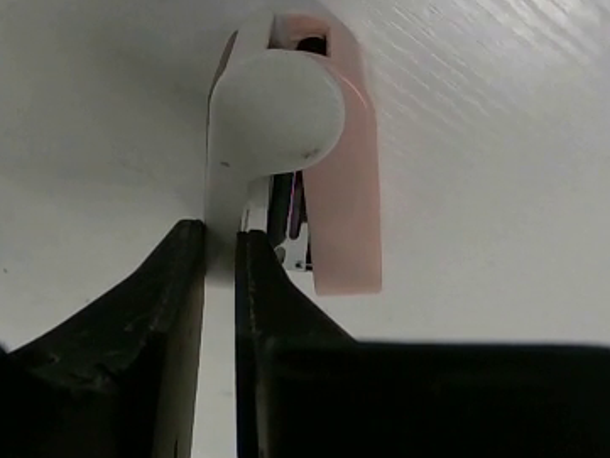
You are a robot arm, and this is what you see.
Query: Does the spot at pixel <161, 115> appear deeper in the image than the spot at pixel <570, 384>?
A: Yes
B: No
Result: A
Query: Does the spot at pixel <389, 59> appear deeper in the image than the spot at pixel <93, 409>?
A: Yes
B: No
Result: A
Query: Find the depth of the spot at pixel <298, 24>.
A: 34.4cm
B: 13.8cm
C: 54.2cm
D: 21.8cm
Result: B
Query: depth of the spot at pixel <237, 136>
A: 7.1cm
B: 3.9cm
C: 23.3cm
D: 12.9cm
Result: D
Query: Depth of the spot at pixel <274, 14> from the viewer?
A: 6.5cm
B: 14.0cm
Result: B
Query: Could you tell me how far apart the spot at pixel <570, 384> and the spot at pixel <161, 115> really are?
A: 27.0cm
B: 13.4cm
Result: B
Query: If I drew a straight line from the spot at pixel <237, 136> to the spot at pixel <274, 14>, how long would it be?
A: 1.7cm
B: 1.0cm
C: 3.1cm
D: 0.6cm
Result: C
